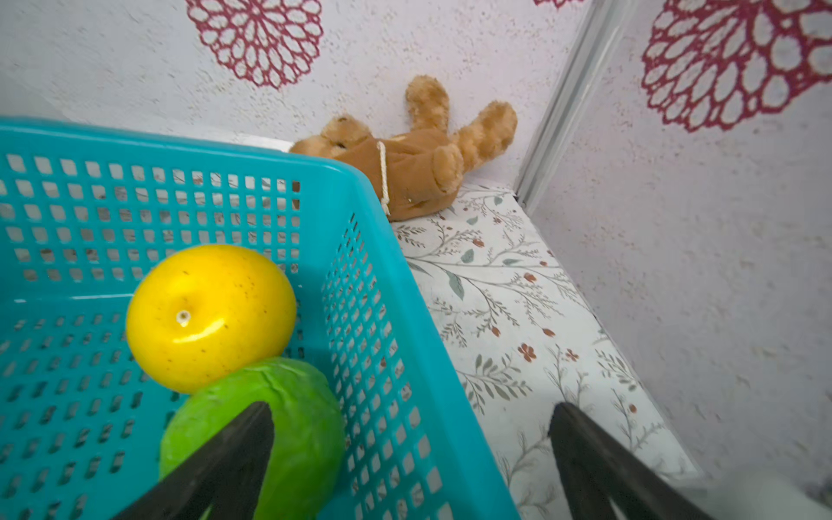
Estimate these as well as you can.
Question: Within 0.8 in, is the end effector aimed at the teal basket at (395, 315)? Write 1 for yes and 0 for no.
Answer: 1

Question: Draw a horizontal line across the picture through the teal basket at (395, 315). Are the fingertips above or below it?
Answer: below

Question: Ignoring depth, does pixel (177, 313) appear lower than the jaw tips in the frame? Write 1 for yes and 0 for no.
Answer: 0

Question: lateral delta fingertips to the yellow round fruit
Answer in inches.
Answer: left 4.8

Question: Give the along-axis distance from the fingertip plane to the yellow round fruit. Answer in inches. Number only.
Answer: 2.9

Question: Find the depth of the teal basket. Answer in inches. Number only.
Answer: 5.7

